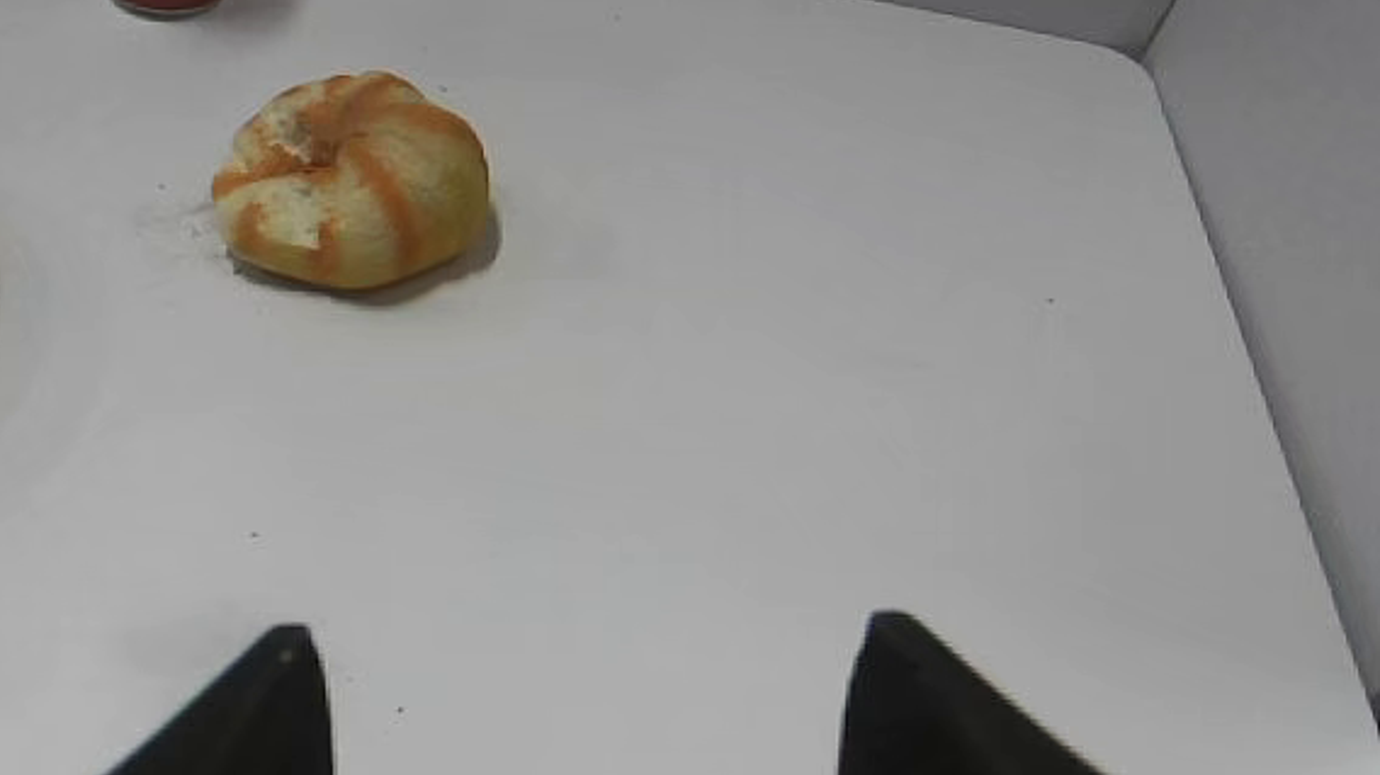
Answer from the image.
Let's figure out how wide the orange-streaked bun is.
around 9.8 cm
